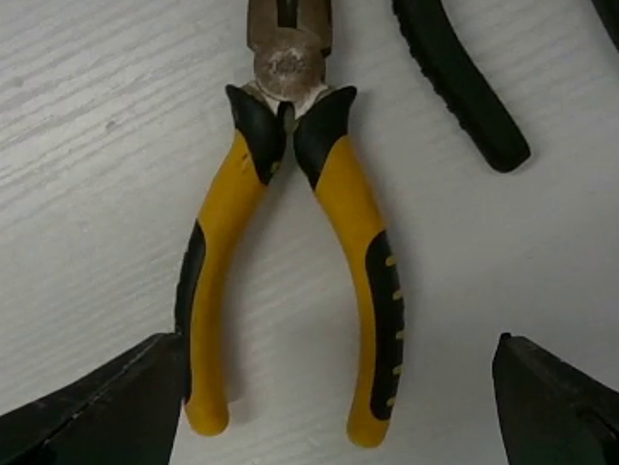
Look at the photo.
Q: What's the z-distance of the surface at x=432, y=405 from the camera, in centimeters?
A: Its depth is about 18.7 centimeters.
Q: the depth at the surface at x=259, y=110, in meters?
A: 0.173 meters, roughly.
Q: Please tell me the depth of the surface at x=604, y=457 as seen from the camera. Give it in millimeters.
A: It's about 85 millimeters away.
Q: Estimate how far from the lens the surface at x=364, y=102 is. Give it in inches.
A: It's about 7.1 inches away.
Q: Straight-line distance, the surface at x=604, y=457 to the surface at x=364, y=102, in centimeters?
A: approx 11.8 centimeters
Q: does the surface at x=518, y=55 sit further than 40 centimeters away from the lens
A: No.
